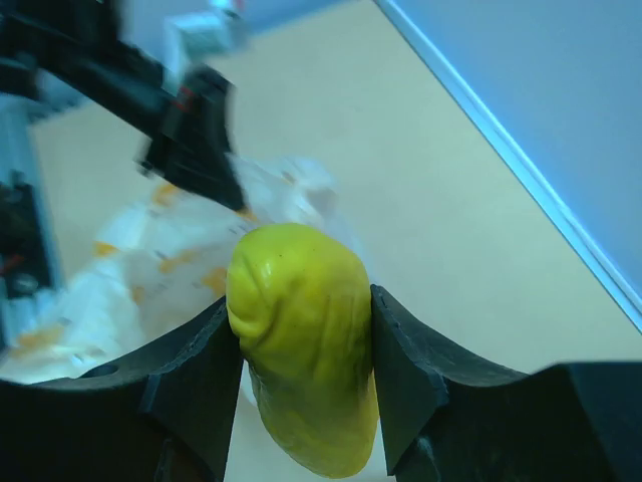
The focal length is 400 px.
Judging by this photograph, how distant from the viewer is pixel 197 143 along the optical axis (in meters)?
0.351

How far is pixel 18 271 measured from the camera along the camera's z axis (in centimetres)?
60.0

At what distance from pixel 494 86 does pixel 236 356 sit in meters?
0.640

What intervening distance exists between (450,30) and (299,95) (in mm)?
274

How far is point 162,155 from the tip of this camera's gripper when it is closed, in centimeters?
26.4

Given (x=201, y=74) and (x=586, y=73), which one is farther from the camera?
(x=586, y=73)

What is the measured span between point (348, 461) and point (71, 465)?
118 mm

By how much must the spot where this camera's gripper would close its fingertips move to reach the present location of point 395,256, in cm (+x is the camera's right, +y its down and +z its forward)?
(11.1, -0.1, 43.1)

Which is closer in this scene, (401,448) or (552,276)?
(401,448)

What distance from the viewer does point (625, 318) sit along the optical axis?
531 mm

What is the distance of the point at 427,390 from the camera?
0.211 ft

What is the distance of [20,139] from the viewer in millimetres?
701

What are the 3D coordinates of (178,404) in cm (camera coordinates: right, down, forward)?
(-2.7, 3.0, 7.3)

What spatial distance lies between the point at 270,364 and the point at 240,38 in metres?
0.283

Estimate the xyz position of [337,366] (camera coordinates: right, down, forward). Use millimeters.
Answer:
(4, 37, 121)

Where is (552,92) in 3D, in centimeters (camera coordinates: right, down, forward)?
(30.4, -20.0, 52.0)

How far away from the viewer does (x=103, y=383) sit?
63 mm

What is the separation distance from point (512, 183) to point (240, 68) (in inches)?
20.56

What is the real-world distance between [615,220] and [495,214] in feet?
0.491

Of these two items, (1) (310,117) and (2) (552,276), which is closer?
(2) (552,276)

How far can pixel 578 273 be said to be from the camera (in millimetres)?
557

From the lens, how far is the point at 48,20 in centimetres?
28.3

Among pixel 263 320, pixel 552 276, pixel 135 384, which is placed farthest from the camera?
pixel 552 276

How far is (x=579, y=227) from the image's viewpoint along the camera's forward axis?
0.576m

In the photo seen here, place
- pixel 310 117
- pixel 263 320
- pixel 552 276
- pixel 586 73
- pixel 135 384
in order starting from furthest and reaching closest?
pixel 310 117, pixel 552 276, pixel 586 73, pixel 263 320, pixel 135 384

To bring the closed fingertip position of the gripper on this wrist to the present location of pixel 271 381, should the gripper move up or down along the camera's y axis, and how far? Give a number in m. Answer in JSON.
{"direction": "down", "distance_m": 0.023}

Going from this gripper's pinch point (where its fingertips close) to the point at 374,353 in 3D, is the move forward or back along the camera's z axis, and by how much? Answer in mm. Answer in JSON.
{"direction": "back", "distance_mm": 23}
